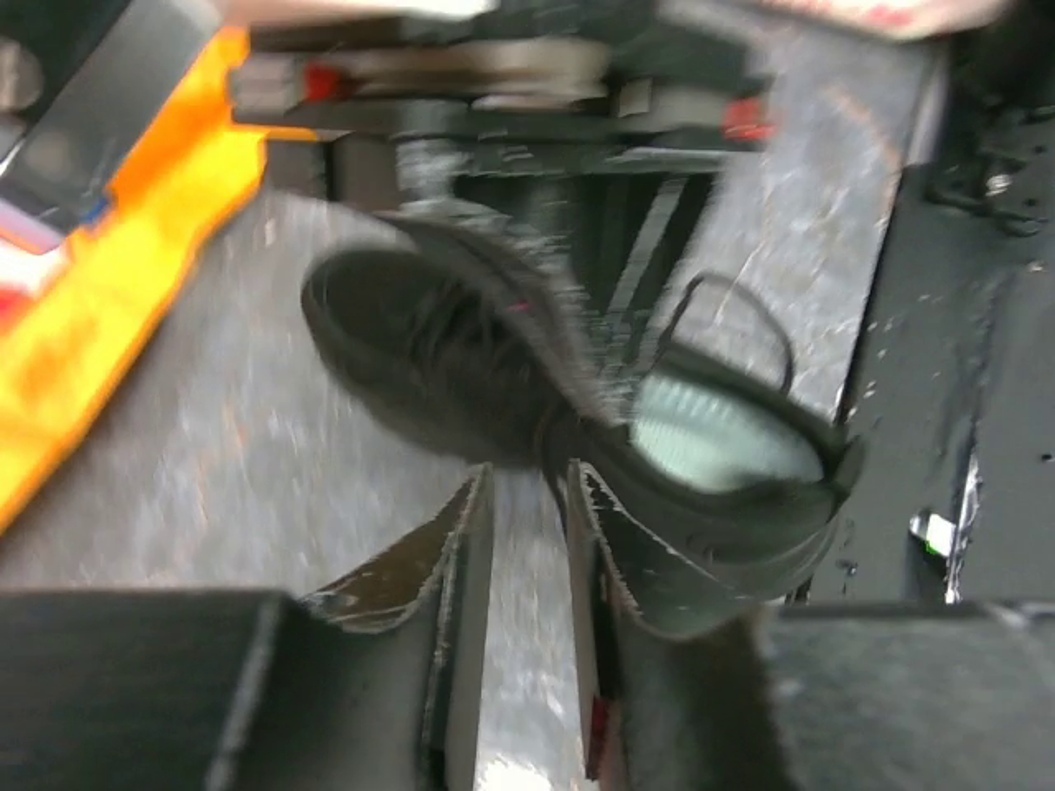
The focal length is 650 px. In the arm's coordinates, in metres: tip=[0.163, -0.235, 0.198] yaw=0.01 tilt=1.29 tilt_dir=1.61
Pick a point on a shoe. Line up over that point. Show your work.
Shoe: pixel (686, 445)
Going straight down, the gripper lands at: (572, 584)
Offset right in the image ≈ 0.055 m
Offset up in the image ≈ 0.051 m
Image right, in the arm's axes = (cos(yaw), sin(yaw)) = (cos(0.01), sin(0.01)) = (1.000, 0.010)
Image up, in the arm's axes = (-sin(yaw), cos(yaw)) = (-0.010, 1.000)
Move = offset right × image right + offset up × image up = 0.055 × (1.000, 0.010) + 0.051 × (-0.010, 1.000) = (0.054, 0.052) m
New position = tip + move = (0.163, -0.235) + (0.054, 0.052) = (0.217, -0.183) m
Length of the move = √(0.054² + 0.052²) = 0.075 m
Lined up before the move (within 0.02 m)? 0.075 ≥ 0.02, so no
